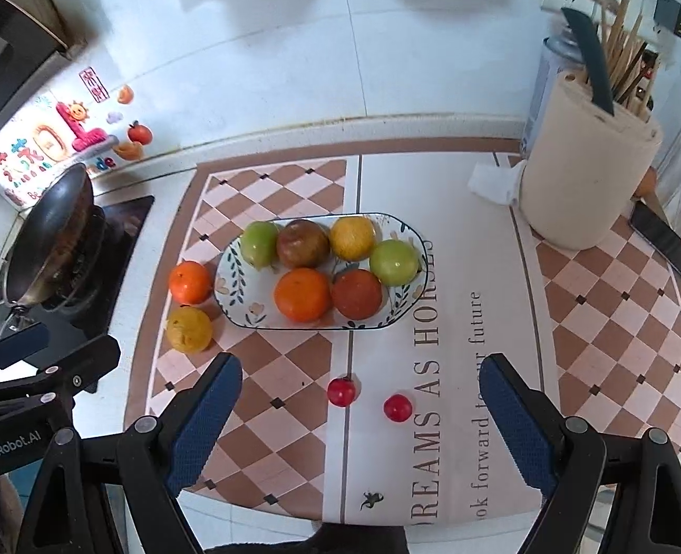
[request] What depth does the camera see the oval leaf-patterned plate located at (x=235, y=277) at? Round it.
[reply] 0.43 metres
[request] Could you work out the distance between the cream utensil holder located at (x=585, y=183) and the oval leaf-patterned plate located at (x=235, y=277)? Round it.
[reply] 0.45 metres
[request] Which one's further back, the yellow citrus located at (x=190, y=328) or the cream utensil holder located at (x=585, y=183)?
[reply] the yellow citrus
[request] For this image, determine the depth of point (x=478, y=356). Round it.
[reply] 0.34 metres
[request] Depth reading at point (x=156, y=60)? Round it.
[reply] 0.37 metres
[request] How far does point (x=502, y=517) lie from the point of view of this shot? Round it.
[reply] 0.25 metres
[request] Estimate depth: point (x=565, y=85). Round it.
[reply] 0.24 metres
